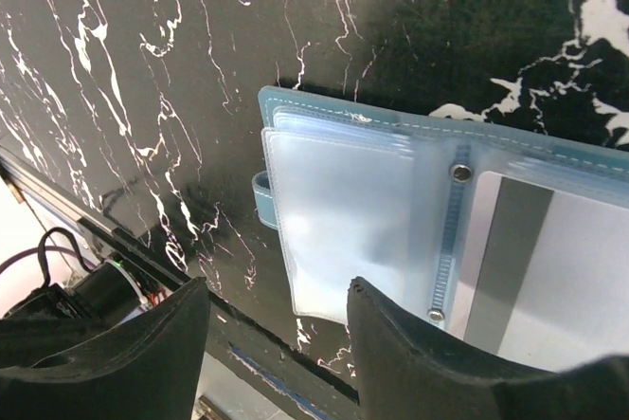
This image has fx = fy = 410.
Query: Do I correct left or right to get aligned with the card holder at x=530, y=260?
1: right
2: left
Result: 1
